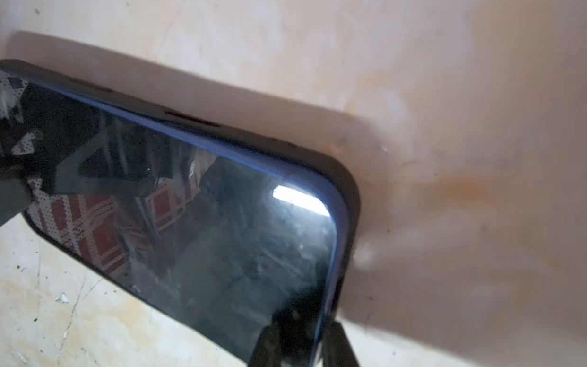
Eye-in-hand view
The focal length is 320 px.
<question>Tell me the distance from the viewpoint to the black phone case at pixel (x=350, y=207). Use m. Digits only.</question>
<answer>0.080</answer>
<question>What's the z-distance of point (x=352, y=146) from the camera? Use m. Digits only.</question>
<answer>0.080</answer>
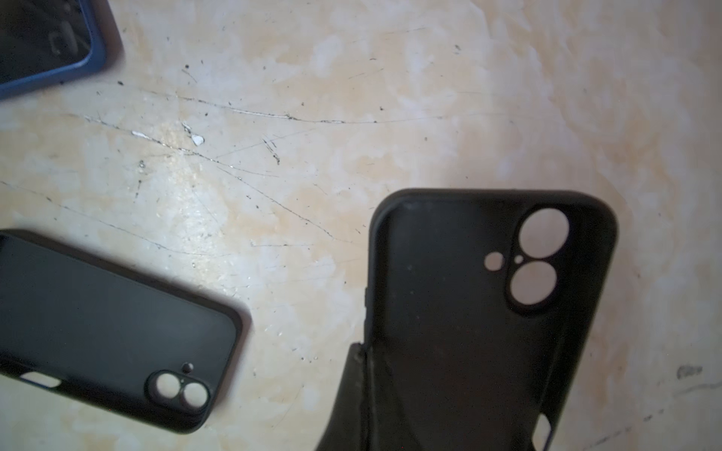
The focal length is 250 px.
<question>Tell me the distance from the viewpoint to the loose black case at pixel (x=117, y=331). Use m. Digits only.</question>
<answer>0.153</answer>
<question>What's the z-distance of the marbled worktop at pixel (x=429, y=98) from the camera? Use m. Digits only.</question>
<answer>0.164</answer>
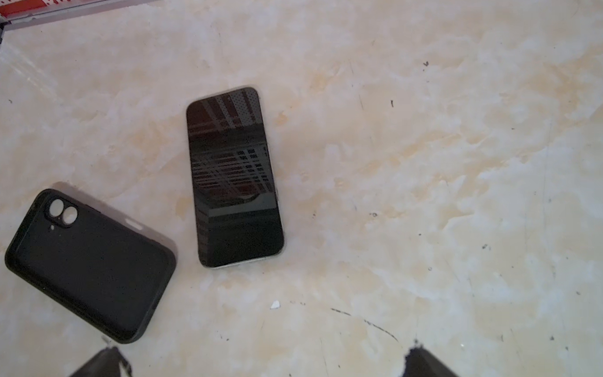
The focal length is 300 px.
<question>Tell me the distance from the viewpoint to the empty case at pixel (x=89, y=265). Use m. Digits only.</question>
<answer>0.231</answer>
<question>What's the z-distance of point (x=140, y=109) from the camera? Use m. Digits only.</question>
<answer>0.282</answer>
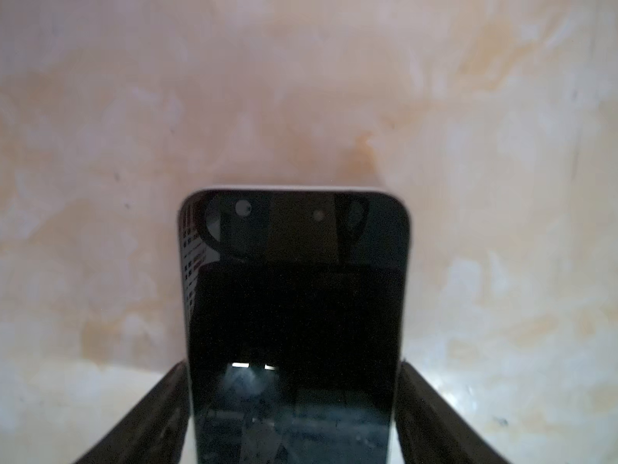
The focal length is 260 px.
<question>Tell me the distance from the viewpoint to point (x=500, y=183). Use m. Digits only.</question>
<answer>0.089</answer>
<question>What's the z-distance of point (x=567, y=251) from the camera? Use m. Digits only.</question>
<answer>0.094</answer>
